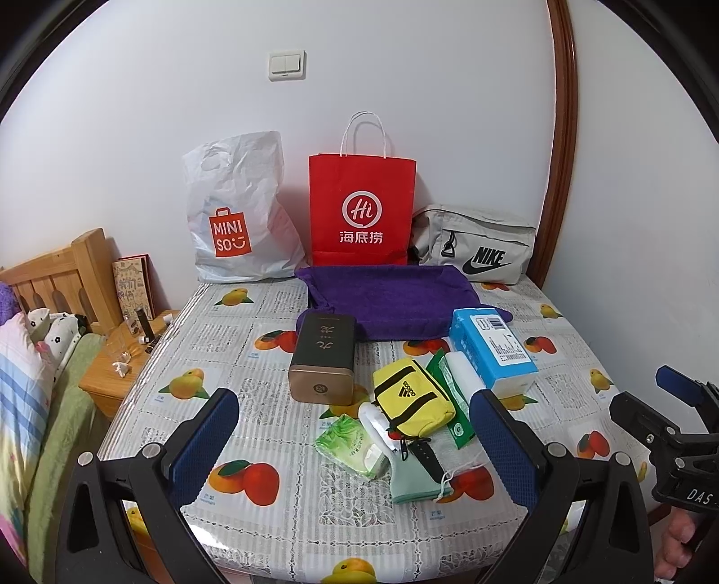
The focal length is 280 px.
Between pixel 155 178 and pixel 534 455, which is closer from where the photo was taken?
pixel 534 455

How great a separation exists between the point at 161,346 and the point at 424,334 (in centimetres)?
47.3

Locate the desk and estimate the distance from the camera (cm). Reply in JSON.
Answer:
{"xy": [279, 535], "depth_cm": 20.3}

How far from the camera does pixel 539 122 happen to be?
1.772 ft

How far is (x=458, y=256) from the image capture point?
2.045 ft

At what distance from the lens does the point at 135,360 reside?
22.97 inches

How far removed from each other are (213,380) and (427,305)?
1.384 ft

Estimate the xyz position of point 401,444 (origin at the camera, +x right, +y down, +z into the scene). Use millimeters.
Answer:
(52, 148, 281)

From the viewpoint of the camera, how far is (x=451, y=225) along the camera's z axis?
0.608 meters

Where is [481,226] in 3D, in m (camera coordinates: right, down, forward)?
(0.314, -0.212, 0.608)

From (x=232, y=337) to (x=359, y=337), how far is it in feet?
0.731

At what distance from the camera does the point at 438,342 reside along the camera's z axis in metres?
0.466

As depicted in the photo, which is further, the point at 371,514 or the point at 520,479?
the point at 371,514

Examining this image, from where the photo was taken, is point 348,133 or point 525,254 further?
point 525,254

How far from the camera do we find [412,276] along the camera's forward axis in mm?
629

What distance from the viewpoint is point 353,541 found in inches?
8.03

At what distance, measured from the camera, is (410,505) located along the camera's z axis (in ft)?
0.786

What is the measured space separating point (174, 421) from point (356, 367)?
0.927ft
